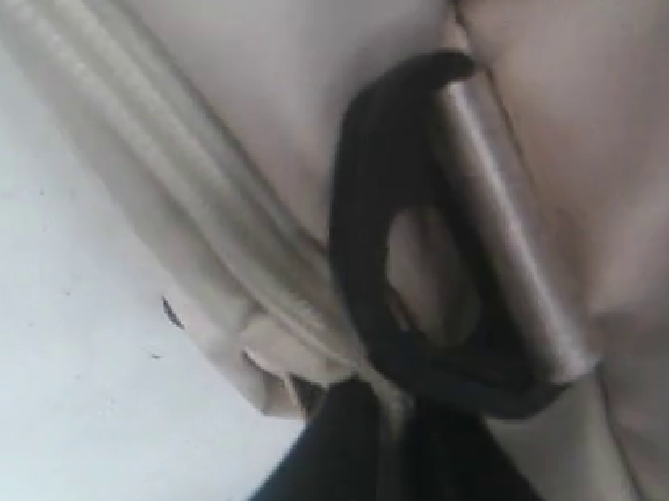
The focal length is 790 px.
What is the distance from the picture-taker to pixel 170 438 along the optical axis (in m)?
0.304

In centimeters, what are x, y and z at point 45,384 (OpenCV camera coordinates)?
(-9.4, 4.4, 27.4)

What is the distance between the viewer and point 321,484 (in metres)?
0.085

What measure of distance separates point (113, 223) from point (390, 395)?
0.169 meters

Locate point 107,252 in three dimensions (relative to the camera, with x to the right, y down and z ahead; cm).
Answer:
(-7.1, 0.0, 25.8)

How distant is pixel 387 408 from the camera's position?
0.104m

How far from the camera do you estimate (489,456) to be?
0.297ft

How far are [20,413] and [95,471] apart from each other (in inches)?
1.54

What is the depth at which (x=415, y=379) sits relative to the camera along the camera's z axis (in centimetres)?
11.0

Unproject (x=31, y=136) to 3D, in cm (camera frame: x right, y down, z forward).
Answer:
(-8.5, -3.3, 23.3)

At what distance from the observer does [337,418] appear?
10.0 centimetres

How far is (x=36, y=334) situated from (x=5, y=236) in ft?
0.120

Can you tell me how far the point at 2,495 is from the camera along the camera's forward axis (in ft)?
0.949

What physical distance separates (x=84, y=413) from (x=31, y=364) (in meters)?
0.028

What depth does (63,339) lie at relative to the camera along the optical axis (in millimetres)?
268

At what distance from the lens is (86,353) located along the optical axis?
273 millimetres
